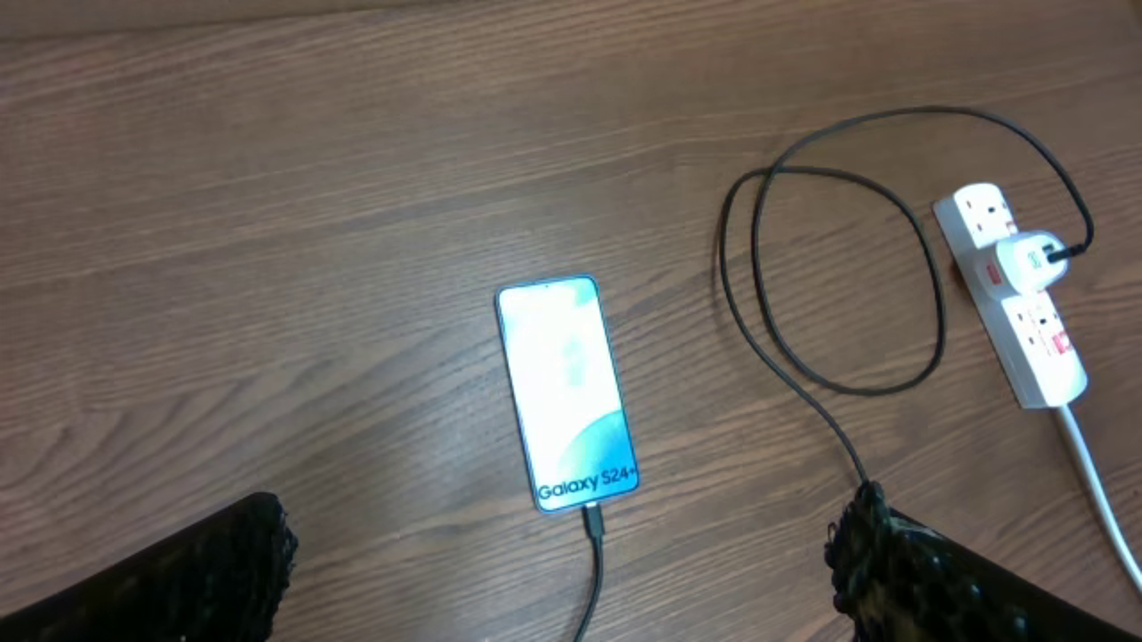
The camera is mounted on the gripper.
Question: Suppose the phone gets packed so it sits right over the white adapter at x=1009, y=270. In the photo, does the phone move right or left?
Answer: right

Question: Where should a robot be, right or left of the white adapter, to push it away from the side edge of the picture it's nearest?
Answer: right

